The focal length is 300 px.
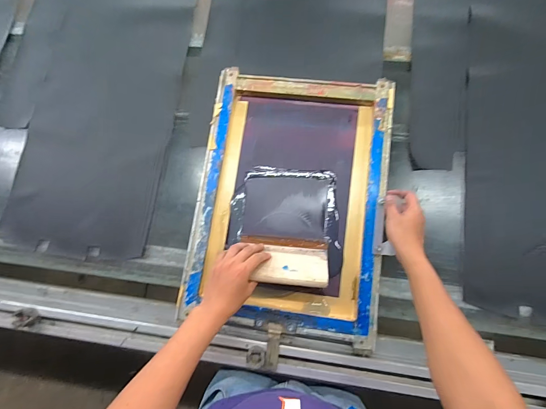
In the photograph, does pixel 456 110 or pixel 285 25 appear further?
pixel 285 25

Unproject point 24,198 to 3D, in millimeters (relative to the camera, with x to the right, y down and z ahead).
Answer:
(-578, -15, 696)

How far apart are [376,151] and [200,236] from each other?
16.36 inches

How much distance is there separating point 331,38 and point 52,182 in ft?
2.439

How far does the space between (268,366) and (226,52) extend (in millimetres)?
709

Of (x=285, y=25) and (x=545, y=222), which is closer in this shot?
(x=545, y=222)

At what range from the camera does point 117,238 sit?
666 mm

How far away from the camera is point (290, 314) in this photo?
59.0 centimetres

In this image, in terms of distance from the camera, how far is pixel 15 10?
771 millimetres

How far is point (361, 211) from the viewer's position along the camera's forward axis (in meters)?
0.631

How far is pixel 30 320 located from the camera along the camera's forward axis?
612 mm

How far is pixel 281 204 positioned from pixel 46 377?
1.419m

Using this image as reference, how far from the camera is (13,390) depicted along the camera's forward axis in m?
1.291

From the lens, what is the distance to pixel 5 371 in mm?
1281

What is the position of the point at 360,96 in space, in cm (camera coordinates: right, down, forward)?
(19.4, -23.9, 66.3)

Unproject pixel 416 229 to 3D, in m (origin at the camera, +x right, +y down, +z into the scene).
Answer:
(0.246, 0.043, 0.514)

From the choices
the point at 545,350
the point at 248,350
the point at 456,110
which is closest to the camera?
the point at 248,350

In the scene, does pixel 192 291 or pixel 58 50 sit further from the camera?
pixel 58 50

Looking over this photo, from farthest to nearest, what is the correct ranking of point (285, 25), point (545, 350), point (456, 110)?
point (545, 350), point (285, 25), point (456, 110)

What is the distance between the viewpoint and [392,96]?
2.132ft

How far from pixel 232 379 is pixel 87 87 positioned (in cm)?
74.6

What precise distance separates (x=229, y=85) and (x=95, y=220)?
0.434 m

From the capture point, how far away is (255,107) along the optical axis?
27.74 inches
